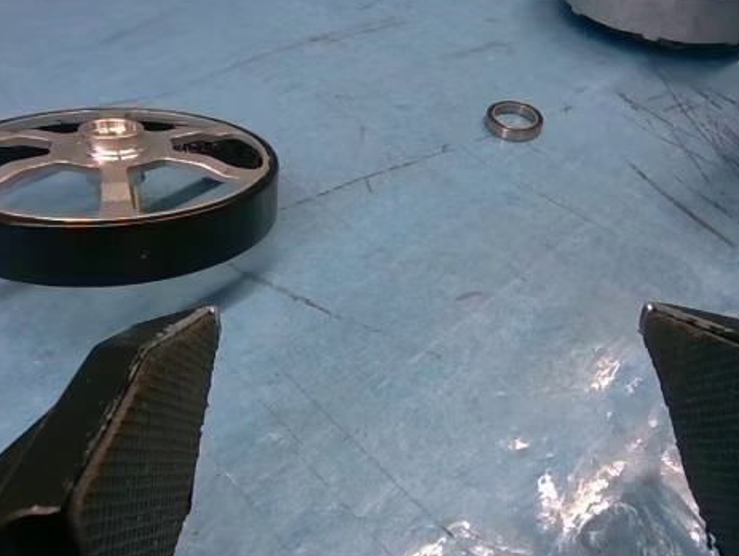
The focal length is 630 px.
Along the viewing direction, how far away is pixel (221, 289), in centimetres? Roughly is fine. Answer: 17 centimetres.
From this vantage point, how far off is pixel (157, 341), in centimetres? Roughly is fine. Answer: 8 centimetres.
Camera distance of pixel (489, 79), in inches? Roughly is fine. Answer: 10 inches.
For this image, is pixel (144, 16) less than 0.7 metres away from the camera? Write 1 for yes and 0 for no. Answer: 1
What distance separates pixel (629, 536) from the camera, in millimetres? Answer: 127 millimetres.
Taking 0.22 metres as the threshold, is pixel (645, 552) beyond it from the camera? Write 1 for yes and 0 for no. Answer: 0
